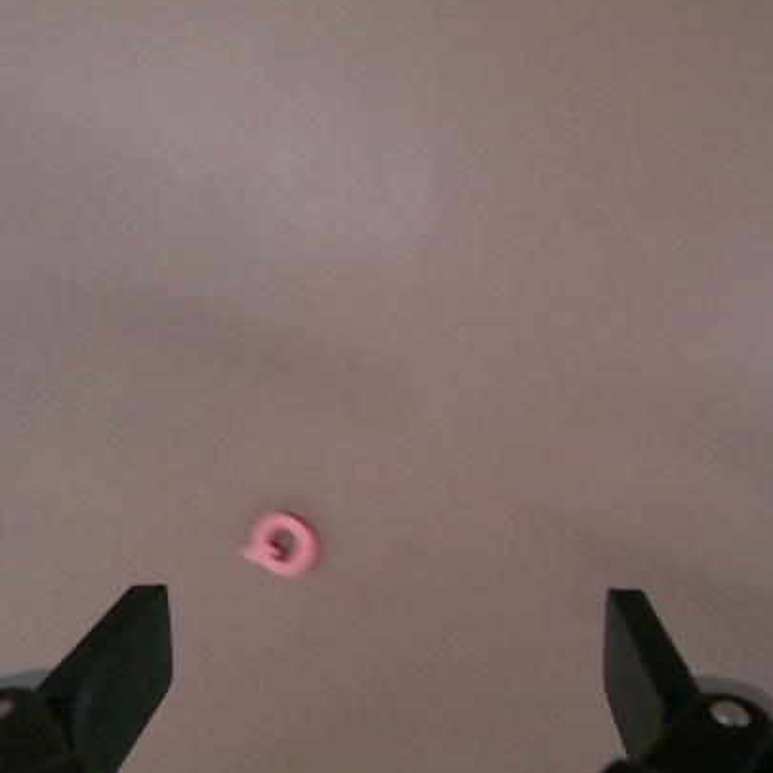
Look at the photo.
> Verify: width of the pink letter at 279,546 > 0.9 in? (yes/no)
yes
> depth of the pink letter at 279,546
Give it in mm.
395 mm
